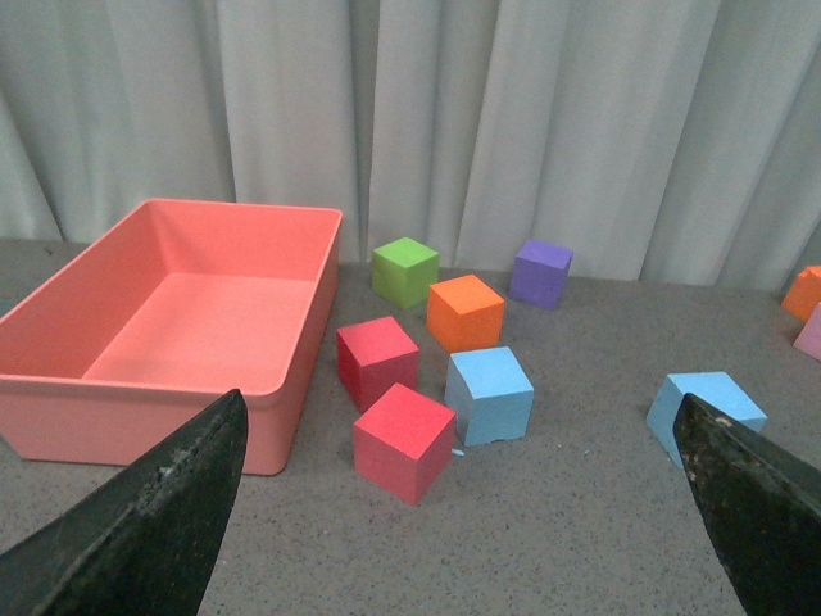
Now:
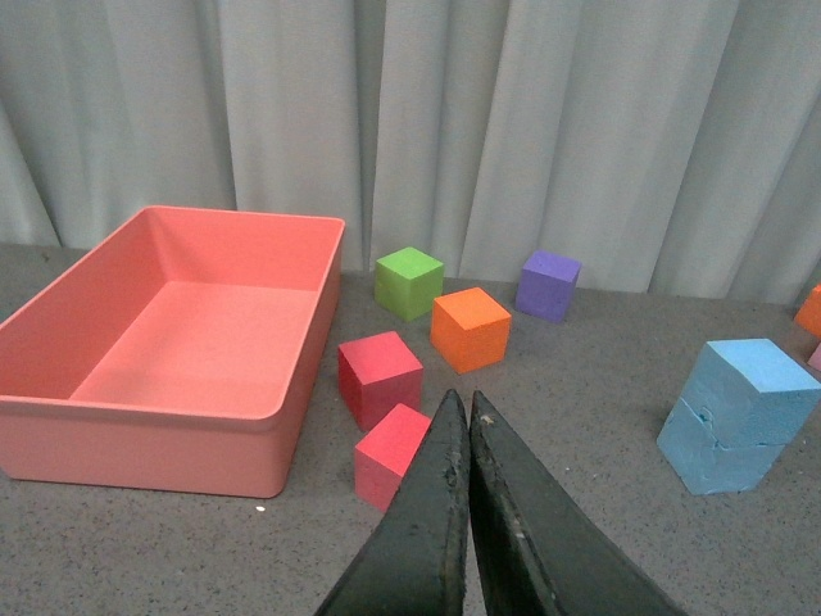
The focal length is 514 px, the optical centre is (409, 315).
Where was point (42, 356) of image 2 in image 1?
[51, 342]
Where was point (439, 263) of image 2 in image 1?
[434, 252]
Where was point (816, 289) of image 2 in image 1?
[802, 274]
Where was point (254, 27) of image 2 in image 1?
[252, 23]
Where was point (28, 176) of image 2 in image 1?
[31, 171]
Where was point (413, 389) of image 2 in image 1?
[410, 370]
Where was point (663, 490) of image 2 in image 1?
[652, 465]
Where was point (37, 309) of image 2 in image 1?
[46, 297]
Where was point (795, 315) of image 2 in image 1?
[782, 300]
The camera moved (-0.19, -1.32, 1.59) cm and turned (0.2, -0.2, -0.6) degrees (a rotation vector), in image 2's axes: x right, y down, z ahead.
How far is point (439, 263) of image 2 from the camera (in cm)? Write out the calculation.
In image 1: (434, 252)
Lens distortion: small
With the camera's turn undone = (434, 252) rotated by (-0.2, 0.2, 0.6) degrees = (436, 254)
Parallax in y = 254 - 263 = -9 px, too small to triangulate
Depth ≈ 61.9 cm
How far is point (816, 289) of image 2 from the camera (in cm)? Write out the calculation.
In image 1: (802, 274)
Lens distortion: small
With the camera's turn undone = (802, 274) rotated by (-0.2, 0.2, 0.6) degrees = (805, 280)
Parallax in x = 805 - 816 = -11 px
Pixels from centre = 805 - 409 = 396 px
Depth = (focal length · move right - pixels from centre · move ahead) / parallax = (514 · (-0.19) - 396 · 1.59) / (-11) = (-97.66 - 629.64) / (-11) = -727.3 / (-11) = 66.1 cm
